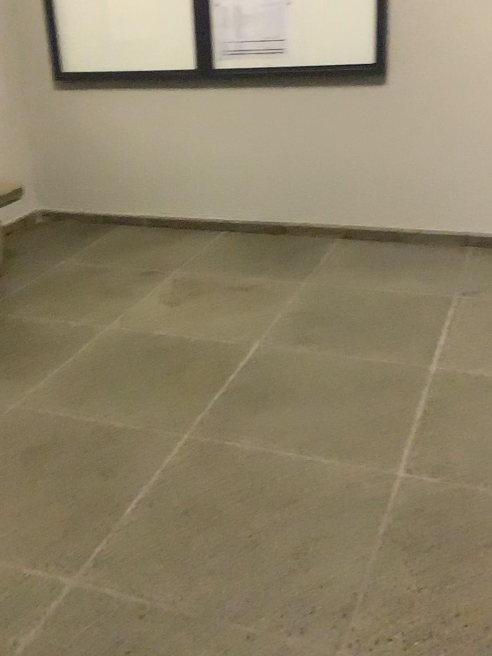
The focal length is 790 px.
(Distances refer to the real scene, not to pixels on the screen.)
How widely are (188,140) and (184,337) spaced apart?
1625 millimetres

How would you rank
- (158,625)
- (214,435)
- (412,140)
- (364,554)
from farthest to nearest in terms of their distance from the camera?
(412,140) > (214,435) > (364,554) > (158,625)

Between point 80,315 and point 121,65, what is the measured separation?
168 cm

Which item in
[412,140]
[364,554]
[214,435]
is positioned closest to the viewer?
[364,554]

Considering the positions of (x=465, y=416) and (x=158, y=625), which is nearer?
(x=158, y=625)

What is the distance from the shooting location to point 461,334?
3.19 metres

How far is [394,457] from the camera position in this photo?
2438mm

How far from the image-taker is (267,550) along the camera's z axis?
208 centimetres

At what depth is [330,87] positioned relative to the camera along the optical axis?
407 cm

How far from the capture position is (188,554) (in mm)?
2079

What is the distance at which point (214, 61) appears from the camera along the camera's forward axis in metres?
4.20

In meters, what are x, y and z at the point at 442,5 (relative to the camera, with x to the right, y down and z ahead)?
(0.94, -1.53, 3.72)

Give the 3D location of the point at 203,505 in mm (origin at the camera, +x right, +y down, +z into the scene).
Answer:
(-119, 493, 2258)

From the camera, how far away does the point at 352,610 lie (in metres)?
1.89

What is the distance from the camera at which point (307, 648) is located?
179cm

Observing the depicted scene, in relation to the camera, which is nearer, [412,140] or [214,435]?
[214,435]

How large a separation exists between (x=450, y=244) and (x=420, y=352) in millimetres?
1273

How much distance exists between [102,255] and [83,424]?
173 centimetres

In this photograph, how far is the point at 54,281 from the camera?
3.92 m

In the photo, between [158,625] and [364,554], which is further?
[364,554]

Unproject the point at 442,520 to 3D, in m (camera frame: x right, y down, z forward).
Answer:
(0.51, 0.50, 2.17)

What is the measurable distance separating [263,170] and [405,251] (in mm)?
911

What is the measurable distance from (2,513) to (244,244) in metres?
2.37
